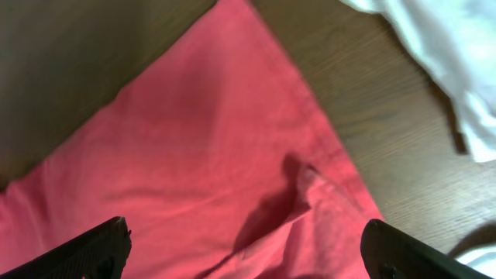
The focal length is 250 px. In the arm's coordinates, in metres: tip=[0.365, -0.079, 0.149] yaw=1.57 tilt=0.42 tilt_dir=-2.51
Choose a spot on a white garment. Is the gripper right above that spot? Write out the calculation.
White garment: at (445, 28)
Where the gripper would land: (287, 159)
Offset right in the image ≈ 0.118 m
Offset up in the image ≈ 0.110 m
Image right, in the arm's axes = (cos(yaw), sin(yaw)) = (cos(1.57), sin(1.57)) = (0.001, 1.000)
Image up, in the arm's axes = (-sin(yaw), cos(yaw)) = (-1.000, 0.001)
Move = offset right × image right + offset up × image up = 0.118 × (0.001, 1.000) + 0.110 × (-1.000, 0.001) = (-0.110, 0.118) m
Target = tip + move = (0.365, -0.079) + (-0.110, 0.118) = (0.255, 0.039) m
Length of the move = √((-0.110)² + 0.118²) = 0.161 m
Lined up (within 0.02 m)? 0.161 ≥ 0.02, so no
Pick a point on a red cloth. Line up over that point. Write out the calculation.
Red cloth: at (188, 160)
Where the gripper would land: (287, 159)
Offset right in the image ≈ -0.107 m
Offset up in the image ≈ -0.006 m
Image right, in the arm's axes = (cos(yaw), sin(yaw)) = (cos(1.57), sin(1.57)) = (0.001, 1.000)
Image up, in the arm's axes = (-sin(yaw), cos(yaw)) = (-1.000, 0.001)
Move = offset right × image right + offset up × image up = -0.107 × (0.001, 1.000) + (-0.006) × (-1.000, 0.001) = (0.006, -0.107) m
Target = tip + move = (0.365, -0.079) + (0.006, -0.107) = (0.371, -0.186) m
Length of the move = √(0.006² + (-0.107)²) = 0.107 m
Lined up before moving (within 0.02 m)? 0.107 ≥ 0.02, so no
